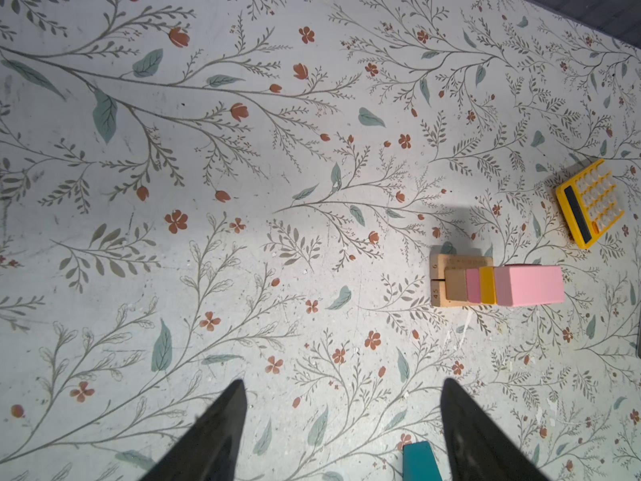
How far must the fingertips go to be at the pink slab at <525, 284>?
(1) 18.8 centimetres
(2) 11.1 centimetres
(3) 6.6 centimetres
(1) 18.8 centimetres
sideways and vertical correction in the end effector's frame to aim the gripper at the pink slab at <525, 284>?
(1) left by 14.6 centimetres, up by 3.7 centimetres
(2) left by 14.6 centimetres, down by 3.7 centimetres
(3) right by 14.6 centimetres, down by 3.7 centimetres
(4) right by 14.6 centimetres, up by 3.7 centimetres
(3) right by 14.6 centimetres, down by 3.7 centimetres
